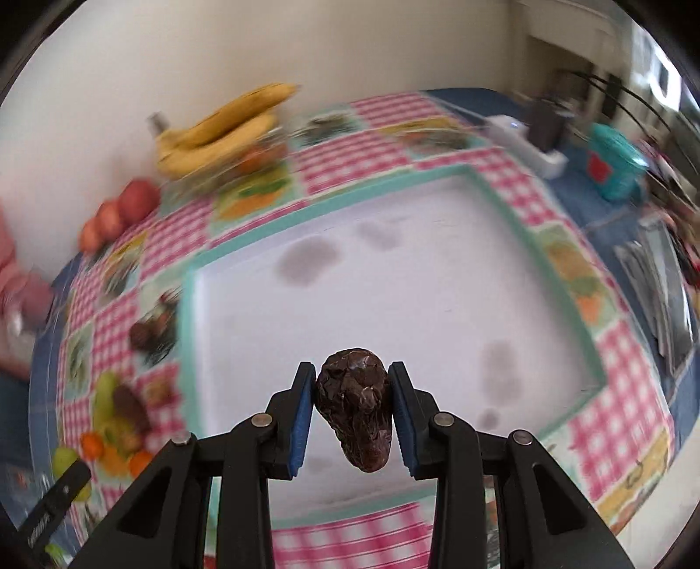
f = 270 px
A string stretched from pixel [516, 395] to pixel [544, 374] would measure 3 centimeters.
The z-distance from the camera to pixel [485, 205] is 21 centimeters.
Looking through the camera, pixel [258, 420] is about 7 centimeters away.
